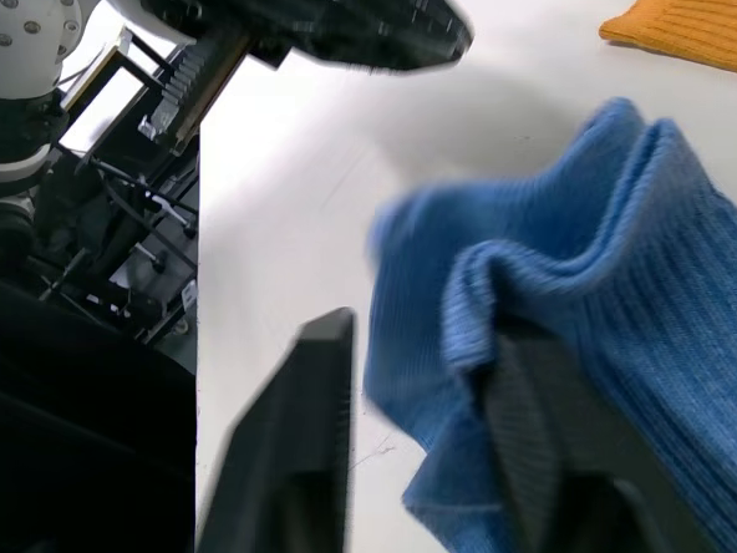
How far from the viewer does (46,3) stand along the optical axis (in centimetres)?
19.1

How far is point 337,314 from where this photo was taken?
84mm

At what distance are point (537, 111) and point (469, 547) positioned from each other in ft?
0.524

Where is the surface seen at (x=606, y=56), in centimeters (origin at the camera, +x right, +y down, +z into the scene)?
(9.1, -8.4, 18.2)

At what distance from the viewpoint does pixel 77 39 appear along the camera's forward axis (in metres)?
0.213

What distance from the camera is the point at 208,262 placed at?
1.061 ft

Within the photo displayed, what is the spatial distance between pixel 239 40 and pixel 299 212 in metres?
0.128

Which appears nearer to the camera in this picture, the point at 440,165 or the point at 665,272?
the point at 665,272

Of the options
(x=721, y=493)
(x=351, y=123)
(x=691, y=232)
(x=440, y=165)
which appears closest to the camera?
(x=721, y=493)

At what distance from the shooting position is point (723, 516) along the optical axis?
0.250 ft

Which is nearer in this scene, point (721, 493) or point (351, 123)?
point (721, 493)

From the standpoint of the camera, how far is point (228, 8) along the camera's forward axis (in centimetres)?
14.4

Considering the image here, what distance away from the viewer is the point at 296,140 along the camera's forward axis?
1.069 feet

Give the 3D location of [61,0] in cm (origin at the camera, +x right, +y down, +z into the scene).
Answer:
(-12.3, -11.1, 19.3)

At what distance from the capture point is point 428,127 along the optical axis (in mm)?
234

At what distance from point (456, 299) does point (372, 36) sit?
0.222ft

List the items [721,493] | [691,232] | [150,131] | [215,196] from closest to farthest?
[721,493], [691,232], [150,131], [215,196]

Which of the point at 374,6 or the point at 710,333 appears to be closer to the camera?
the point at 710,333

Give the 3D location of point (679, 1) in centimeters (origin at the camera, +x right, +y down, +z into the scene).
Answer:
(11.0, -9.7, 16.8)

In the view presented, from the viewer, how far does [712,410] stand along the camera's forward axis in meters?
0.082

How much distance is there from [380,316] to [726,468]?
6.5cm
